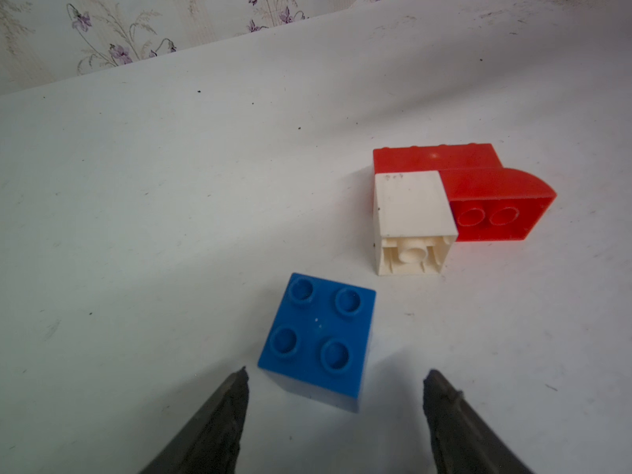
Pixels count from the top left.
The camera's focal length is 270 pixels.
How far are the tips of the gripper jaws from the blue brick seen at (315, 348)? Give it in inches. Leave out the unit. 0.7
